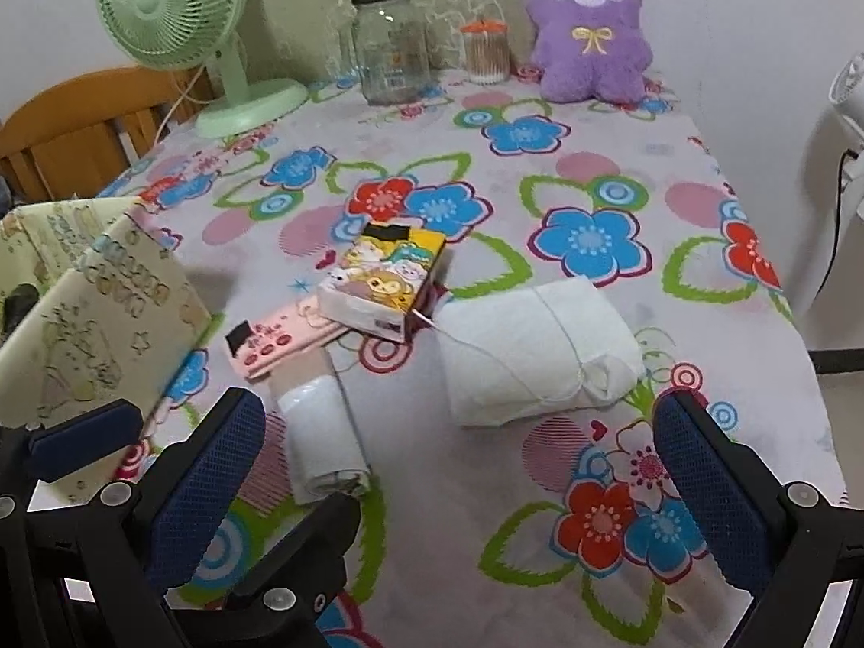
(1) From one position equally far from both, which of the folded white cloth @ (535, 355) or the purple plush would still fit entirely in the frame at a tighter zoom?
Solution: the folded white cloth
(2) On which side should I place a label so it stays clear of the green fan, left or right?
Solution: right
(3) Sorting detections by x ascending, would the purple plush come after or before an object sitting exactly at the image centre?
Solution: after
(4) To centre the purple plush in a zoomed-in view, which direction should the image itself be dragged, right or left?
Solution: left
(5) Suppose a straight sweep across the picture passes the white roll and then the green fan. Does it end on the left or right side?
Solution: left
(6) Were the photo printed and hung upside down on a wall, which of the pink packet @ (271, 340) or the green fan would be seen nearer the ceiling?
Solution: the pink packet
